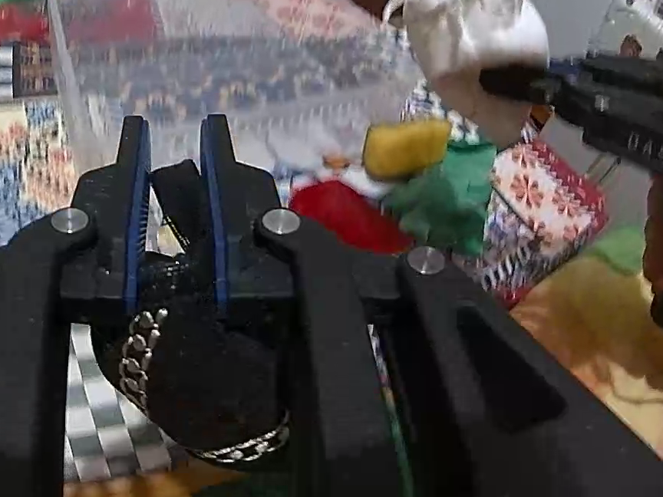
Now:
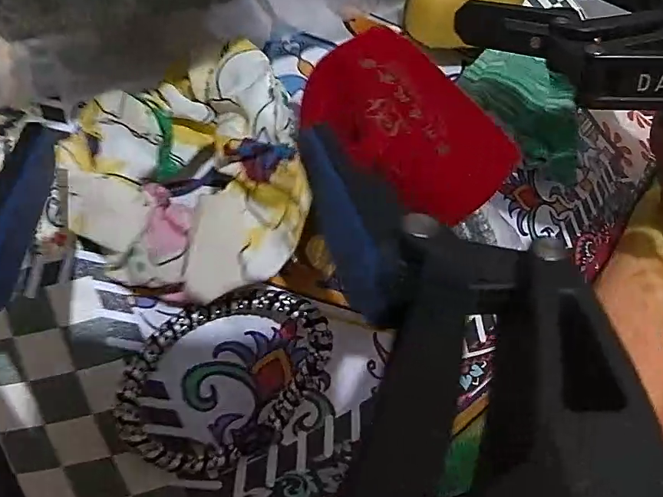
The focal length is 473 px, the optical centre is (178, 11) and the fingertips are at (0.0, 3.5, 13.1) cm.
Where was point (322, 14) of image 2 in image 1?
[308, 155]
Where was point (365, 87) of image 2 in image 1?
[325, 207]
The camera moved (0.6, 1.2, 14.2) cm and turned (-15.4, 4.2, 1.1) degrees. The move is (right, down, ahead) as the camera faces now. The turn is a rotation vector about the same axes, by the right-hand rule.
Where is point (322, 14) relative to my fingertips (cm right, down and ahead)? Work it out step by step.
Same point in image 1: (308, 155)
Lens distortion: too large to triangulate
Estimated depth ≈ 20.6 cm
Right of the camera ≈ 6.5 cm
Down from the camera ≈ 0.2 cm
From the fingertips = (right, down, depth) - fingertips = (6.5, 0.2, 20.6) - (0.0, 3.5, 13.1) = (6.5, -3.3, 7.5) cm
If I closed now, would that point be between the fingertips? no
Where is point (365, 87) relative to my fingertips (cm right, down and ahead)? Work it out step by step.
Same point in image 1: (325, 207)
Lens distortion: too large to triangulate
Estimated depth ≈ 13.6 cm
Right of the camera ≈ 5.8 cm
Down from the camera ≈ 2.3 cm
From the fingertips = (right, down, depth) - fingertips = (5.8, 2.3, 13.6) - (0.0, 3.5, 13.1) = (5.8, -1.2, 0.5) cm
If I closed now, would that point be between the fingertips? no
